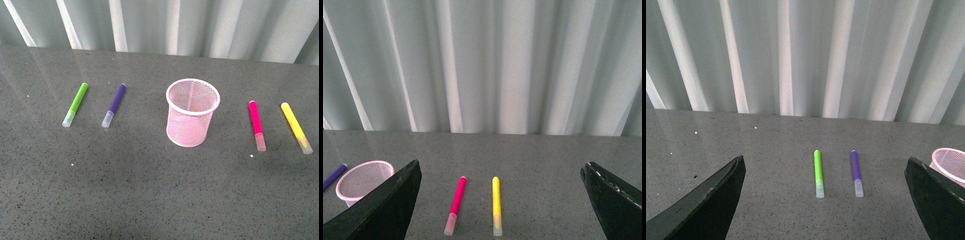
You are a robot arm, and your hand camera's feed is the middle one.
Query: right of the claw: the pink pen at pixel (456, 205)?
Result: No
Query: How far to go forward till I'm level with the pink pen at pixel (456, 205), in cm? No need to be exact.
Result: Roughly 18 centimetres
